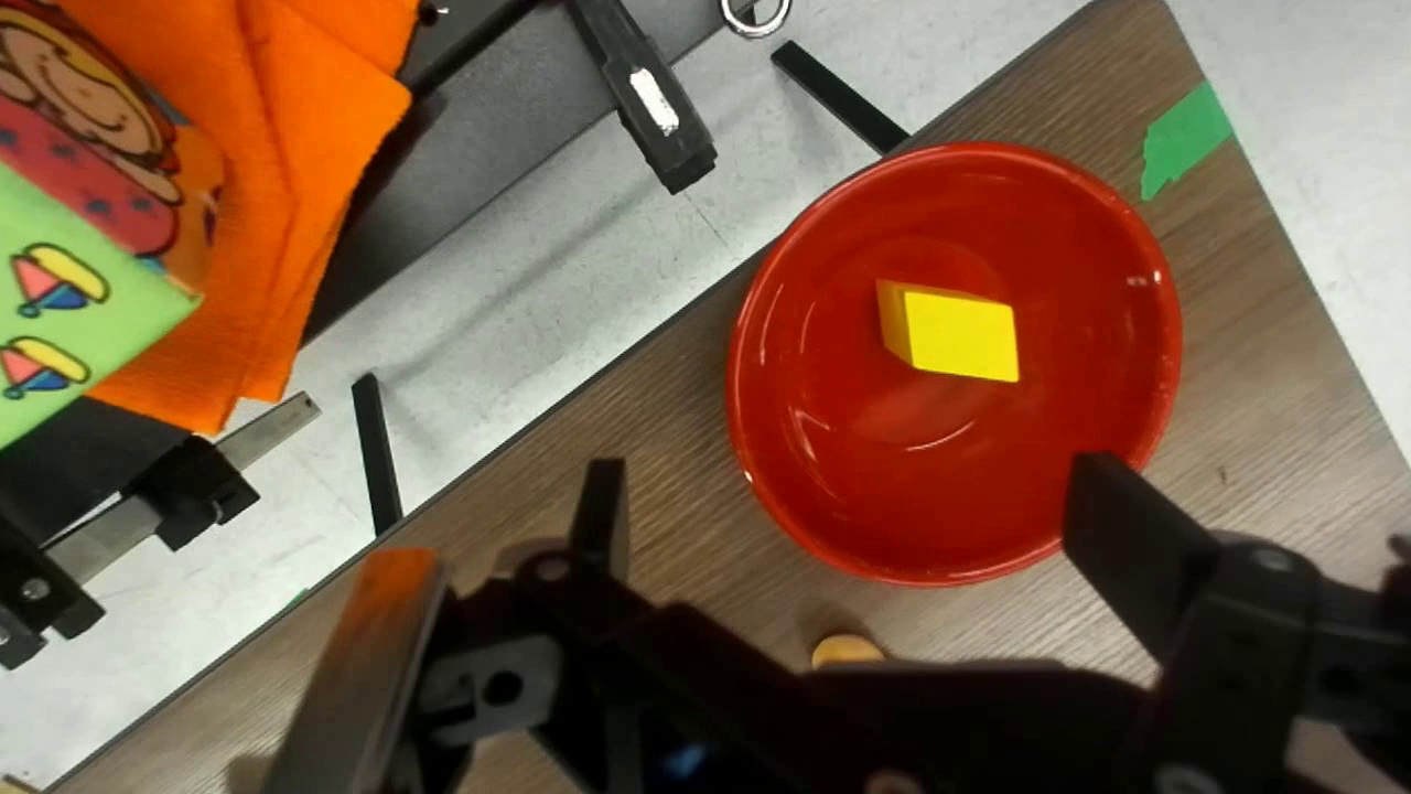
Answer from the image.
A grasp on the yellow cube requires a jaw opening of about 3.1 cm.
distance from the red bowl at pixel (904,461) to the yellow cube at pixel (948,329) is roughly 6.9 cm
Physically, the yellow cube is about 5.2 cm in length.
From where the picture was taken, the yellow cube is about 31.4 cm away.
